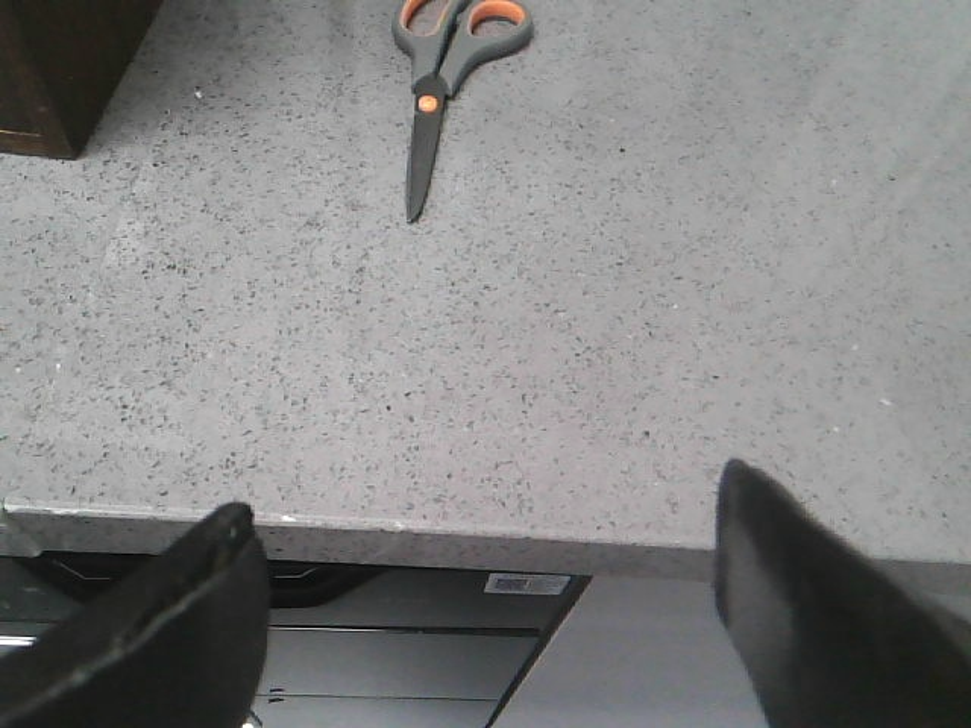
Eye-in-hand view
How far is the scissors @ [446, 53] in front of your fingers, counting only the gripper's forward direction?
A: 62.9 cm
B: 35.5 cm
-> B
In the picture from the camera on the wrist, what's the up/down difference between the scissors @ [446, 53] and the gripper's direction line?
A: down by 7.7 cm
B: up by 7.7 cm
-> B
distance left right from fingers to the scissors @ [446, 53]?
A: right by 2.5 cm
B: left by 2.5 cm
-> B
